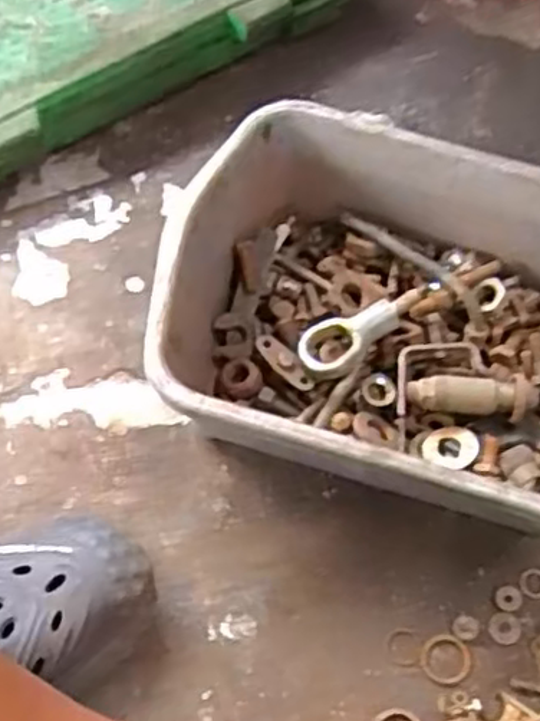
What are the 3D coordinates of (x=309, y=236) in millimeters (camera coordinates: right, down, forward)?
(32, -97, 712)

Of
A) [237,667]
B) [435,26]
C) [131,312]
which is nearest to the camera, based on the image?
[237,667]

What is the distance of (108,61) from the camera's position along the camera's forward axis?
73.8 cm

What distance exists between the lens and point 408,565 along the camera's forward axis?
0.612m

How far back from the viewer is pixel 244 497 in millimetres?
639

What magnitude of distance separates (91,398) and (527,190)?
354 millimetres

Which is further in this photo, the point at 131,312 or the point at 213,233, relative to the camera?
the point at 131,312

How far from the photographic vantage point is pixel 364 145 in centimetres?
64.2

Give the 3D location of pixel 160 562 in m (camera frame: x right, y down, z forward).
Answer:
(-0.079, 0.145, 0.615)

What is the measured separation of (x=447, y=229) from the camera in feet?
2.202

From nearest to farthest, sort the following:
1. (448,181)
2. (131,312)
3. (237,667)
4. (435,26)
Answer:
(237,667) → (448,181) → (131,312) → (435,26)

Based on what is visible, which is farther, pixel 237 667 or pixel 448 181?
pixel 448 181

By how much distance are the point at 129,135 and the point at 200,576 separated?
0.390 m

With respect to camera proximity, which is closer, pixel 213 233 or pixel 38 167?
pixel 213 233

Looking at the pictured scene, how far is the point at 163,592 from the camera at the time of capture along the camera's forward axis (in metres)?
0.603

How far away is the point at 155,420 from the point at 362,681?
249mm

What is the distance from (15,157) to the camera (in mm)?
726

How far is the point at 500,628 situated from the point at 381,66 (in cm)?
50.0

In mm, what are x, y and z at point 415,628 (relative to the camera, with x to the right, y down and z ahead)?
(102, 187, 589)

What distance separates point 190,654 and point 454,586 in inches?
7.57

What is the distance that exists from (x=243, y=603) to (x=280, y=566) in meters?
0.038

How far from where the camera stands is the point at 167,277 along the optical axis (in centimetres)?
58.3

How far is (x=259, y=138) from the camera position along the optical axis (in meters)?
0.649
